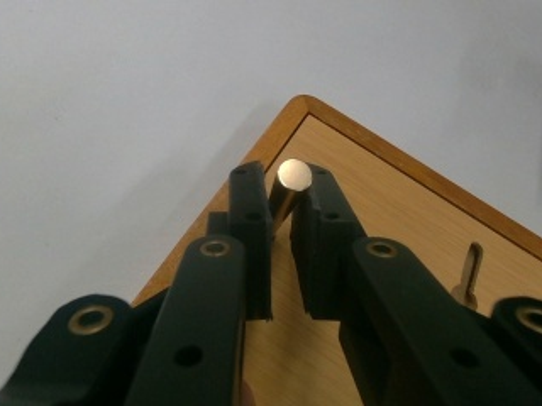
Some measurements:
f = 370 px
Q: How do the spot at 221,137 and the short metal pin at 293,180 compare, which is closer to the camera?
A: The short metal pin at 293,180 is in front.
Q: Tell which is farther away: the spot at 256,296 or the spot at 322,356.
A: I think the spot at 322,356.
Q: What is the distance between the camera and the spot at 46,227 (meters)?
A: About 0.118 m from the camera.
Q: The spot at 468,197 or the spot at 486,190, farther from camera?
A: The spot at 486,190 lies farther out.
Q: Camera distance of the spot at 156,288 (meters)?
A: Depth: 0.103 m.
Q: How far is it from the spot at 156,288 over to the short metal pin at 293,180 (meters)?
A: Roughly 0.049 m.
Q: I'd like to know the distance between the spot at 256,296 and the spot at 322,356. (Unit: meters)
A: It's about 0.037 m.
